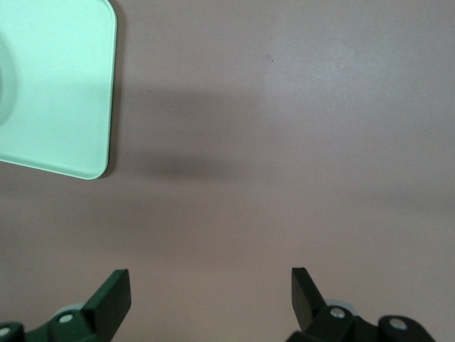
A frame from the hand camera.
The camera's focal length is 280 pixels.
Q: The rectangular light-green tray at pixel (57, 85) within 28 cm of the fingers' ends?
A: No
